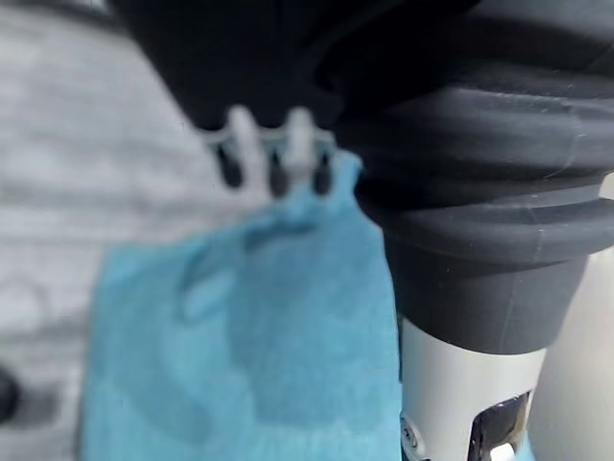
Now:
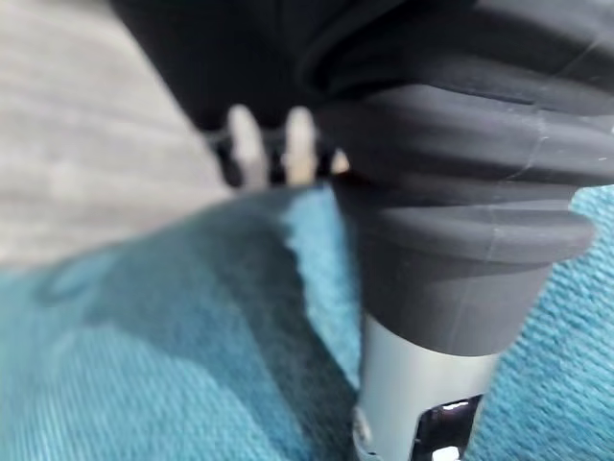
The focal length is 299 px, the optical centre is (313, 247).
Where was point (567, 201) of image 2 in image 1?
on the gripper
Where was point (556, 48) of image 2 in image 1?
on the gripper
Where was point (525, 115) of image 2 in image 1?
moved
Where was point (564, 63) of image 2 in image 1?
on the gripper
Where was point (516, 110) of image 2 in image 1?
moved
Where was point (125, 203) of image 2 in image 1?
[201, 199]
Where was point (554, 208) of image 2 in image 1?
on the gripper
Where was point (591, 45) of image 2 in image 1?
on the gripper
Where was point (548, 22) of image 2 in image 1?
on the gripper
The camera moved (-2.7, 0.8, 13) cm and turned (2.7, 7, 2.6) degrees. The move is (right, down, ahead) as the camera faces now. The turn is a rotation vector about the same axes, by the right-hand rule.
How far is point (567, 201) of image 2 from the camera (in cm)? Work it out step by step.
In image 1: it moves with the camera, so can't triangulate
Estimated depth ~ 6.0 cm
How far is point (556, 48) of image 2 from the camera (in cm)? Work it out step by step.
In image 1: it moves with the camera, so can't triangulate
Estimated depth ~ 4.3 cm
